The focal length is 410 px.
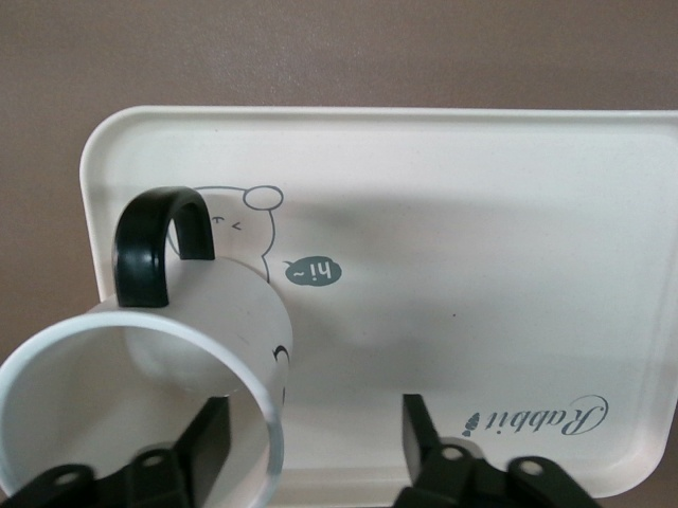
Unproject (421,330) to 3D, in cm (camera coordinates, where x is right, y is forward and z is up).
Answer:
(4.2, 22.0, -3.9)

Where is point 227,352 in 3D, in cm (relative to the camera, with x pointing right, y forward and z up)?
(-3.5, 12.6, -2.9)

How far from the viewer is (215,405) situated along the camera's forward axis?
0.147 m

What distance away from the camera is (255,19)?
179 mm

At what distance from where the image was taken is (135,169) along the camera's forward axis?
0.191 m

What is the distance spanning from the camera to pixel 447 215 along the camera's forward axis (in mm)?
204

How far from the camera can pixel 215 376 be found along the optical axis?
8.62 inches

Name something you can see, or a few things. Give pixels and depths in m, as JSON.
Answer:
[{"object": "cup", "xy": [148, 392], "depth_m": 0.211}]

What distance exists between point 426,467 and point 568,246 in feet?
0.502

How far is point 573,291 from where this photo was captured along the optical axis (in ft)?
0.714

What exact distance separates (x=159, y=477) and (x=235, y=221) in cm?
12.2

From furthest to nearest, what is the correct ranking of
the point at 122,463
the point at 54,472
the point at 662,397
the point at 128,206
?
the point at 662,397
the point at 122,463
the point at 128,206
the point at 54,472

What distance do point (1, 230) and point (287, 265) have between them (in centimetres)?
14.0

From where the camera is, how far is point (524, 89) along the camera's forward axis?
190 millimetres

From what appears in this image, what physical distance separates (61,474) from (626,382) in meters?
0.269

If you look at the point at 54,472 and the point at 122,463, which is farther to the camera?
the point at 122,463

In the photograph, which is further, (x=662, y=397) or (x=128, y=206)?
(x=662, y=397)

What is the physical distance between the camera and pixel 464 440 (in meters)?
0.240
